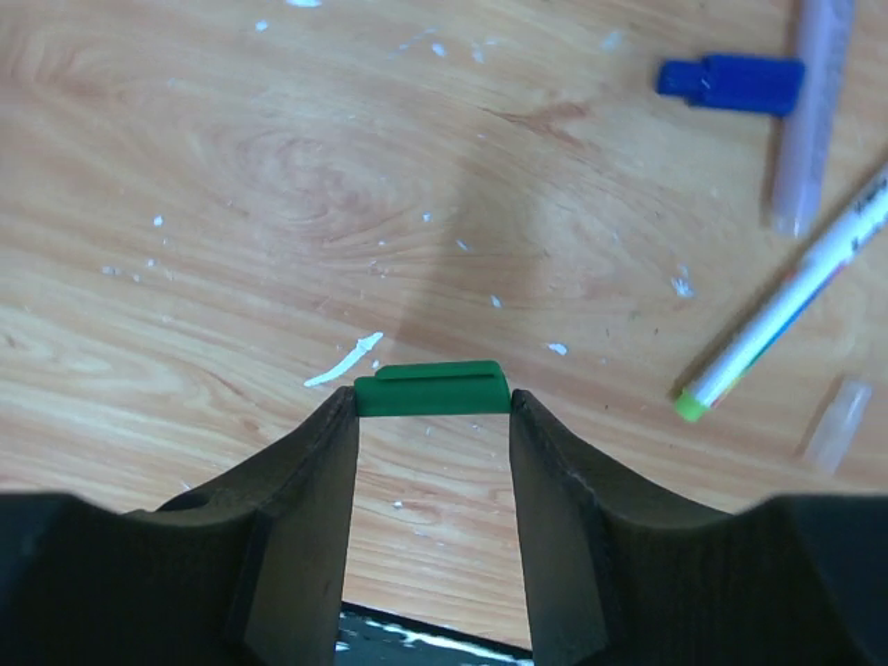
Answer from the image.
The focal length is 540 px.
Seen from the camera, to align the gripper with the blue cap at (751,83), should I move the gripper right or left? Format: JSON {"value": "right"}
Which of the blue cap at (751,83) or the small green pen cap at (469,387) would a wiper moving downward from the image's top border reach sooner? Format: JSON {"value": "the blue cap"}
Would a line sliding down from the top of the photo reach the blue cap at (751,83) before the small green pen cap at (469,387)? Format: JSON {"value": "yes"}
